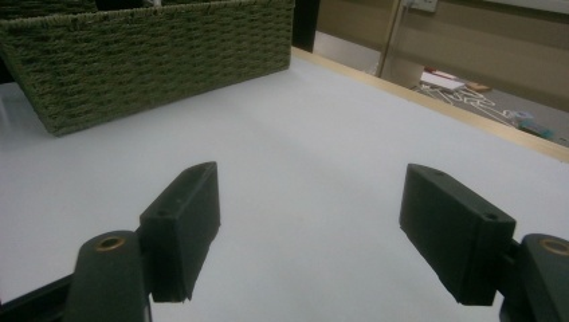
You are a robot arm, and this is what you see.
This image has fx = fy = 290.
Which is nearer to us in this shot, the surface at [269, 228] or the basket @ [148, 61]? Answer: The surface at [269, 228].
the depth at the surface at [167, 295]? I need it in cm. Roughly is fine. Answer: About 7 cm.
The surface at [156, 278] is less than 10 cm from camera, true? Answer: Yes.
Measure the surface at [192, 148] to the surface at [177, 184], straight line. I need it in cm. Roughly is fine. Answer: About 26 cm.
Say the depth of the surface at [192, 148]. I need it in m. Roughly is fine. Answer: About 0.33 m.
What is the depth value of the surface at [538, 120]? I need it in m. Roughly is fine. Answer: About 1.87 m.
